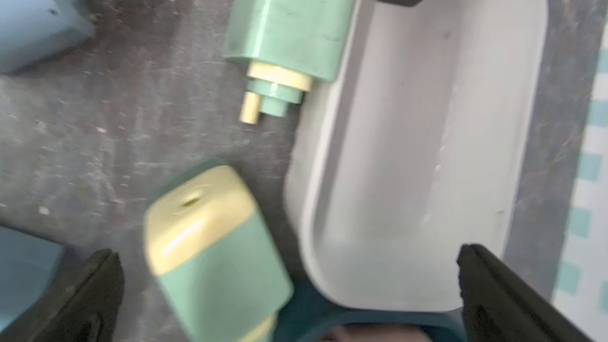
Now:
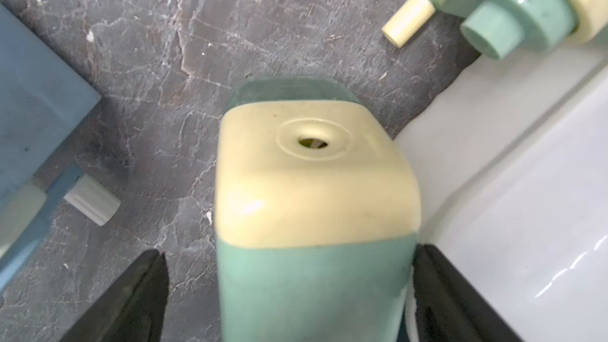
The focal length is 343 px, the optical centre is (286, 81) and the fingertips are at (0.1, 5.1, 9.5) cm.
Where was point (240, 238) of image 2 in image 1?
[168, 270]
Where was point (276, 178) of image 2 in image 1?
[171, 229]
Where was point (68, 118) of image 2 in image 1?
[47, 266]
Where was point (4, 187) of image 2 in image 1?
[26, 312]
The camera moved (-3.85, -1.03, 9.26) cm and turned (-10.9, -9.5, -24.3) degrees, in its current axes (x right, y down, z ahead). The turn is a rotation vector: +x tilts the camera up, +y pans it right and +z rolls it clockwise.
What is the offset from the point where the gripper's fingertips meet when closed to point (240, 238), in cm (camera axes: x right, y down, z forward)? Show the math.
Match in image 1: (168, 270)
Lens distortion: small, but non-square pixels can throw off triangulation
Depth by eye ≈ 8.5 cm
Right of the camera ≈ -1.2 cm
Down from the camera ≈ 3.6 cm
Offset = (right, down, depth) - fingertips = (-1.2, 3.6, 8.5) - (0.1, 5.1, 9.5) = (-1.3, -1.5, -1.0) cm
Between the fingers? maybe
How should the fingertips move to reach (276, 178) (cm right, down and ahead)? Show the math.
Match in image 1: (171, 229)
Lens distortion: small, but non-square pixels can throw off triangulation
Depth by eye ≈ 8.8 cm
Right of the camera ≈ -0.3 cm
Down from the camera ≈ 2.3 cm
Offset = (right, down, depth) - fingertips = (-0.3, 2.3, 8.8) - (0.1, 5.1, 9.5) = (-0.4, -2.8, -0.7) cm
Between the fingers? no
